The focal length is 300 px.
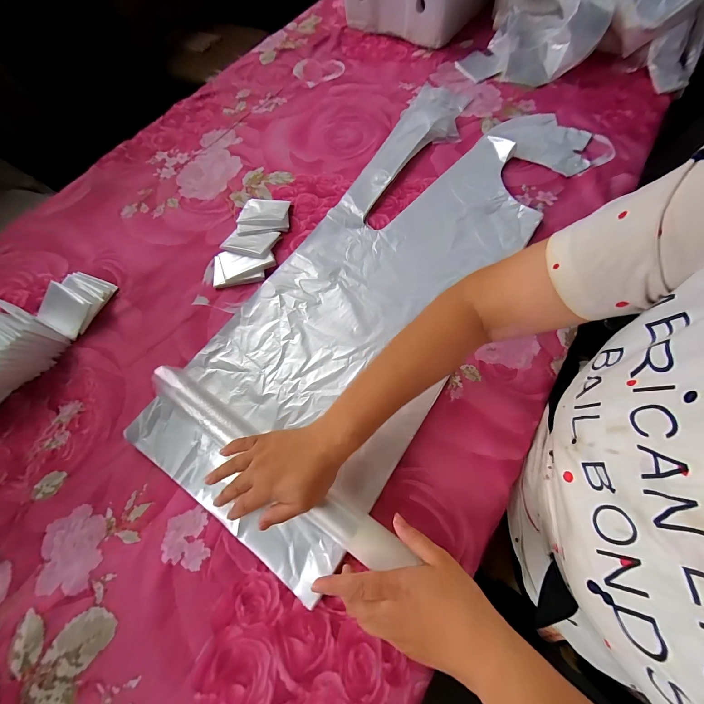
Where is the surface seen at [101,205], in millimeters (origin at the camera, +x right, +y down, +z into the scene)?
(-469, -274, 553)

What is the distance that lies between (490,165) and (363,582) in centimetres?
65.3

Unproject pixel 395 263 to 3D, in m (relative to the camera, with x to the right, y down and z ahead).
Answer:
(0.068, -0.138, 0.463)

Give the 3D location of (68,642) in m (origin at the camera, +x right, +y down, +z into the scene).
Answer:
(-0.288, 0.295, 0.300)

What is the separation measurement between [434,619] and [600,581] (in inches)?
4.75

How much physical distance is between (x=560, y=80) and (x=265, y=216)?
0.69 meters

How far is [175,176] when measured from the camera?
0.58 m

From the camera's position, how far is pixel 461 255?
1.527 ft

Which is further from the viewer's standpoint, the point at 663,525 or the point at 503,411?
the point at 503,411

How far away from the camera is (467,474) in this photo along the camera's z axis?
1.135 ft

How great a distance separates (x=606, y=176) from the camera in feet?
1.68

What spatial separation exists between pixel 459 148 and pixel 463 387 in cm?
46.8

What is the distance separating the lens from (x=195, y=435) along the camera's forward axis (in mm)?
366

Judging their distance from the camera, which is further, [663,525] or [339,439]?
[339,439]

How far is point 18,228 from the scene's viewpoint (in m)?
0.53

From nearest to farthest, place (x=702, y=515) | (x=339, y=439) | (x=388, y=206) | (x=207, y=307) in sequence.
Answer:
1. (x=702, y=515)
2. (x=339, y=439)
3. (x=207, y=307)
4. (x=388, y=206)

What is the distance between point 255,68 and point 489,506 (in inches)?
39.91

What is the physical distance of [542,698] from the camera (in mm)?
195

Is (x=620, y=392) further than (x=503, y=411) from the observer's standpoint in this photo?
No

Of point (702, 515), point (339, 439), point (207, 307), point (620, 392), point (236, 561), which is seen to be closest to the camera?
point (702, 515)

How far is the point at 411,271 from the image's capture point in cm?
45.6

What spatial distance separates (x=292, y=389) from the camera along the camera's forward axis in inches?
15.53

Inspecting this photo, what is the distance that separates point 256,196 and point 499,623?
65.8 centimetres
